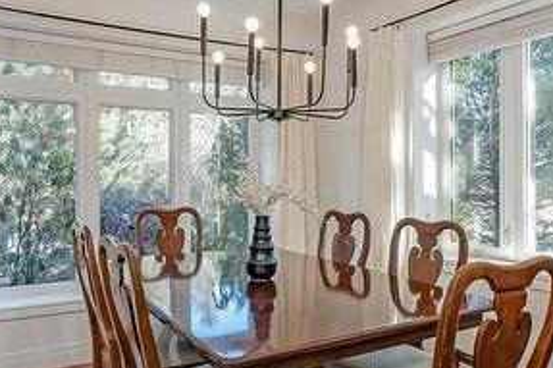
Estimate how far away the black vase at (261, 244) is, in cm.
221.5
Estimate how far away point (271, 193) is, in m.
2.225
